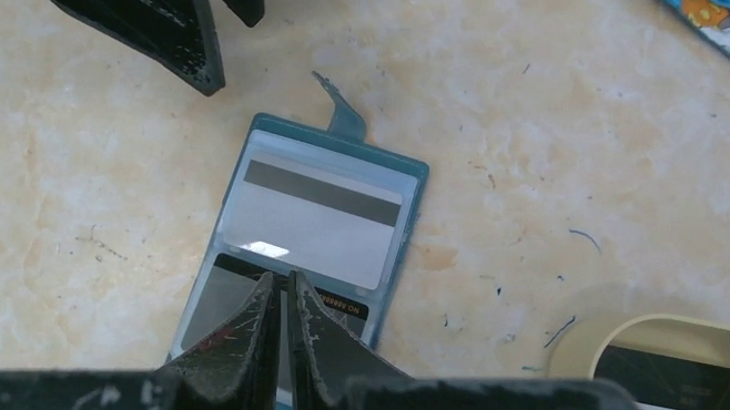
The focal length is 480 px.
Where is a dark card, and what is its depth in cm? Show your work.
Location: (670, 382)
Edge pixels: (663, 406), (673, 357)
Size in the image = sqrt((673 - 663)**2 + (406 - 357)**2) = 50 px
Physical size ~ 2.5 cm
Depth = focal length * physical size / size in the image = 480 * 2.5 / 50 = 24.0 cm
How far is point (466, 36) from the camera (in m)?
0.287
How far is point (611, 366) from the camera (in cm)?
23.9
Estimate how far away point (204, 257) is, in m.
0.259
